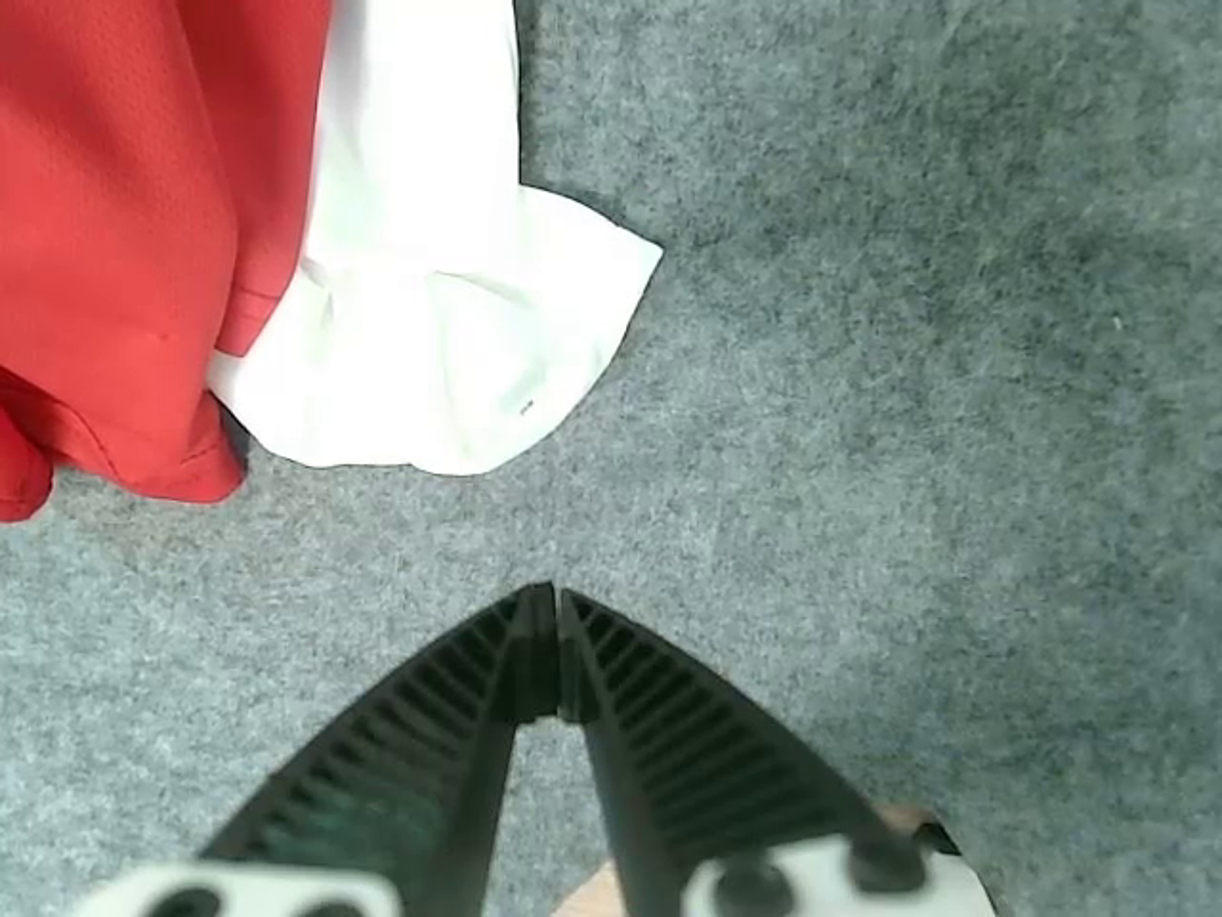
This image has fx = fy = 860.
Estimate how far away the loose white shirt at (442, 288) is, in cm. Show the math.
Real size ~ 9.7 cm
Edges: (380, 465), (519, 72)
Size in the image = sqrt((519 - 380)**2 + (465 - 72)**2) = 417 px
Depth = focal length * real size / size in the image = 860 * 9.7 / 417 = 20.0 cm
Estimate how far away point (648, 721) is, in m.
0.101
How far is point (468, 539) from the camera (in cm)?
23.2
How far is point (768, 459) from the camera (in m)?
0.223
